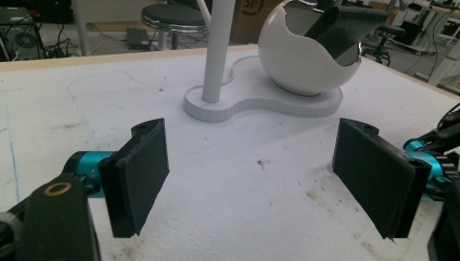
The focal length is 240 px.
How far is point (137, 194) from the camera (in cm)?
7.1
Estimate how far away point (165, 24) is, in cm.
100.9
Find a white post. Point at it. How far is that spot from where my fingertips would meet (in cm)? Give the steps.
Where the fingertips would meet: pixel (250, 146), depth ≈ 11.4 cm
White post: pixel (219, 54), depth ≈ 23.4 cm
Ahead = object depth - fingertip depth = 23.4 - 11.4 = 12.0 cm
Right of the fingertips ≈ -2.0 cm
Down from the fingertips ≈ -8.2 cm
Total distance = sqrt(ahead^2 + right^2 + down^2) = sqrt(12.0^2 + (-2.0)^2 + (-8.2)^2) = 14.7 cm
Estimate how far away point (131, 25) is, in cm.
217.3
